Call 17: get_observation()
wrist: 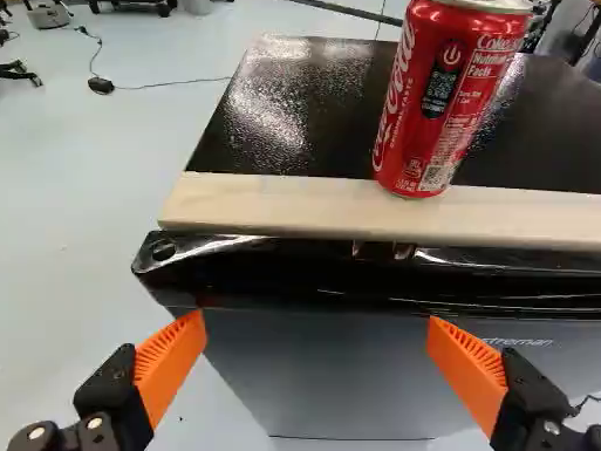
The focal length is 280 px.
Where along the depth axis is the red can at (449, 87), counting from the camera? 141 mm
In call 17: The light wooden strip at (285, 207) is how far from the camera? 186 mm
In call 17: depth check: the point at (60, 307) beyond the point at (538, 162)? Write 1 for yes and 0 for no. 1
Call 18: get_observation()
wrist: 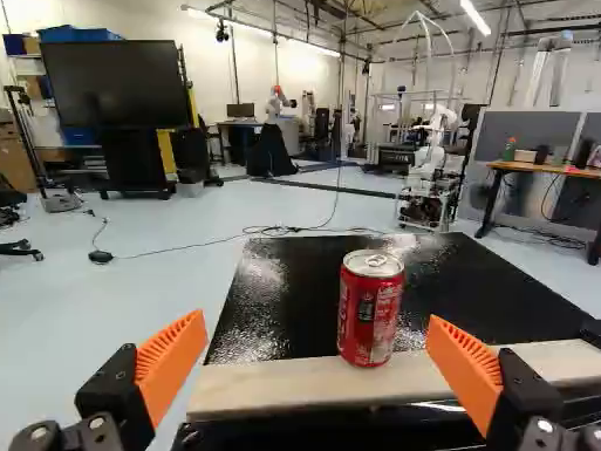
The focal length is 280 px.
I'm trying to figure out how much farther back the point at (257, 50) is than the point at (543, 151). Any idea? 4441 mm
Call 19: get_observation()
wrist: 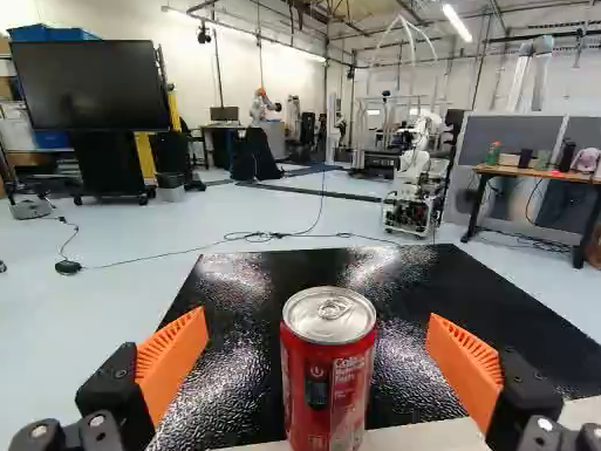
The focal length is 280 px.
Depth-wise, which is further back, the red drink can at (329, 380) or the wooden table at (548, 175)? the wooden table
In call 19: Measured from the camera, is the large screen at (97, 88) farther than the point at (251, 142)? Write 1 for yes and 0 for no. 0
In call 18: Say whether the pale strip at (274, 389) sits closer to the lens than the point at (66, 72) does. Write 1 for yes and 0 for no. 1
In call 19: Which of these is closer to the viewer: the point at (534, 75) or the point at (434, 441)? the point at (434, 441)
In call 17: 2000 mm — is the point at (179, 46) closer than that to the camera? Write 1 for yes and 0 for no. 0
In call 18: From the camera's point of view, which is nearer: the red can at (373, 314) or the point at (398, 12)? the red can at (373, 314)
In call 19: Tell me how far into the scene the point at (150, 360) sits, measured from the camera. 130 mm
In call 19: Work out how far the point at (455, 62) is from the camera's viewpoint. 7057 mm
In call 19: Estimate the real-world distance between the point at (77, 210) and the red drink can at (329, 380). 4565 mm
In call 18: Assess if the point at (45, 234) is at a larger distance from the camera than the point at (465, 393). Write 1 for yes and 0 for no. 1
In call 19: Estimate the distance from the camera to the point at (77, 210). 3738 mm
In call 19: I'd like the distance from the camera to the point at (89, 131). 3391 mm
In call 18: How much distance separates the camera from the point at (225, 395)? 235 mm
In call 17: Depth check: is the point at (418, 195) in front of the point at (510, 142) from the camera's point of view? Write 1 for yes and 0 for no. 1
